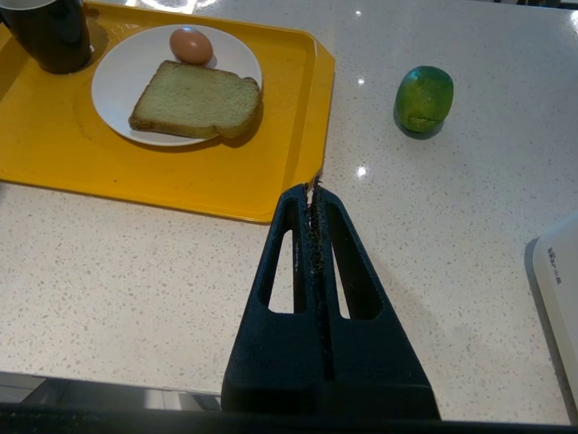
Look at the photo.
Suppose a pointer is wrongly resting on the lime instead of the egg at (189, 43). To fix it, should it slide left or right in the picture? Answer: left
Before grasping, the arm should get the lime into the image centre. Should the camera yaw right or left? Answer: right
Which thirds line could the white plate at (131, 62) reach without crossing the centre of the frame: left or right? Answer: left
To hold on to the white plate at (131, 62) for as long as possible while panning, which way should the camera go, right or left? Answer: left
